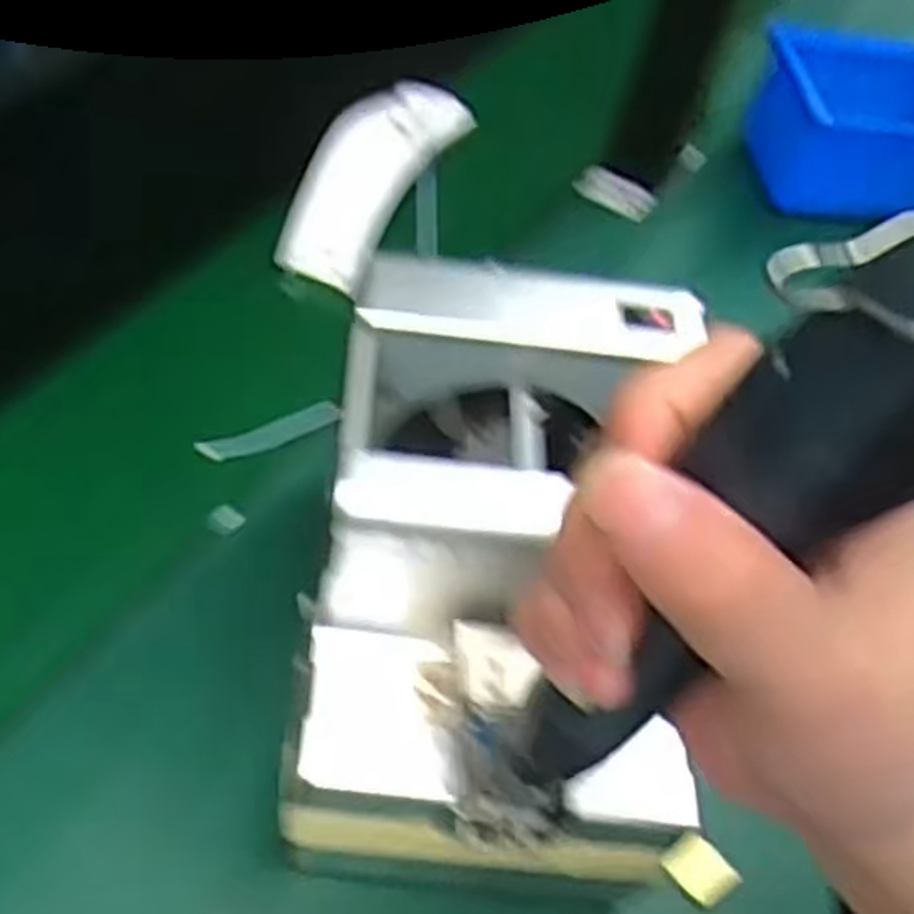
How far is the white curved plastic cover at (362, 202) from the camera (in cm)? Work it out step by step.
Opposite edges: (431, 84), (297, 275)
Physical size ~ 14.2 cm
Size in pixels = sqrt((431 - 297)**2 + (275 - 84)**2) = 233 px
Focal length ~ 1040 px
Distance from the camera = focal length * physical size / size in pixels = 1040 * 14.2 / 233 = 63.4 cm
